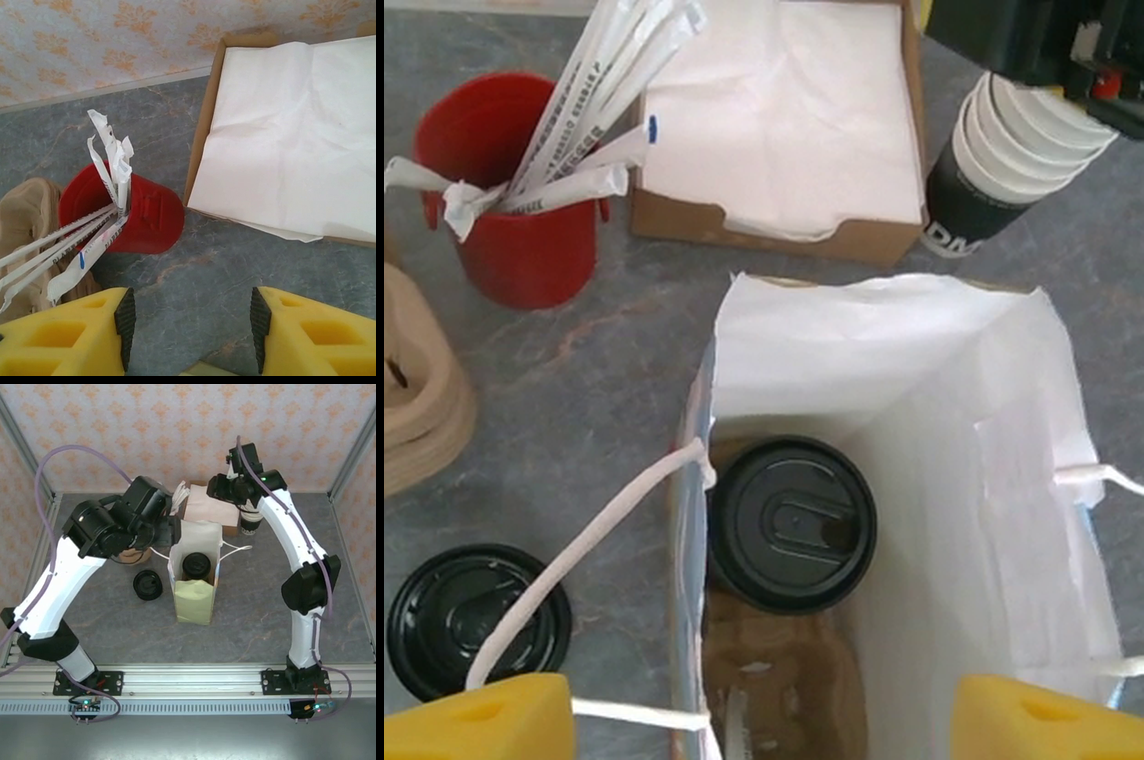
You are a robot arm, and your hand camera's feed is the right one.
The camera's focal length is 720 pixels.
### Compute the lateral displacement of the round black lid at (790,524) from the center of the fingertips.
Roughly 14 mm to the right.

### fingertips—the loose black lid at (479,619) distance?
Looks like 339 mm.

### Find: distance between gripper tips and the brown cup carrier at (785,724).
I estimate 385 mm.

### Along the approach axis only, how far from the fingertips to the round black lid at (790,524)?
Roughly 229 mm ahead of the tips.

